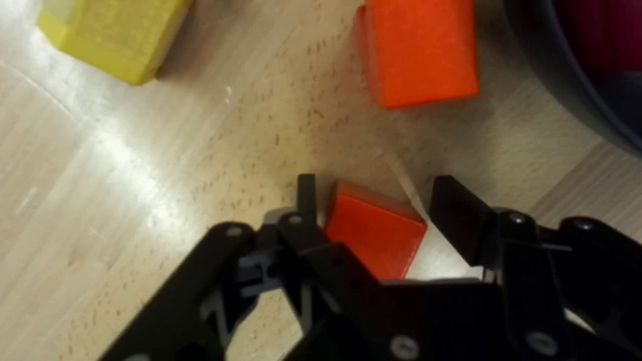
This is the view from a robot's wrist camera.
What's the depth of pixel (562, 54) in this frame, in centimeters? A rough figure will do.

9 cm from the camera.

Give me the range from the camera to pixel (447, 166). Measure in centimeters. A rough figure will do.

Roughly 16 cm from the viewpoint.

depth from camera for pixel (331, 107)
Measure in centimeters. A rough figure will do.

16 cm.

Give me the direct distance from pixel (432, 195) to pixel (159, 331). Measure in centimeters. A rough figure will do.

Estimated: 12 cm.

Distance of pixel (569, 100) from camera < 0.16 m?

yes

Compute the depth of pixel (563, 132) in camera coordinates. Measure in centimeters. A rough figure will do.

Depth: 16 cm.

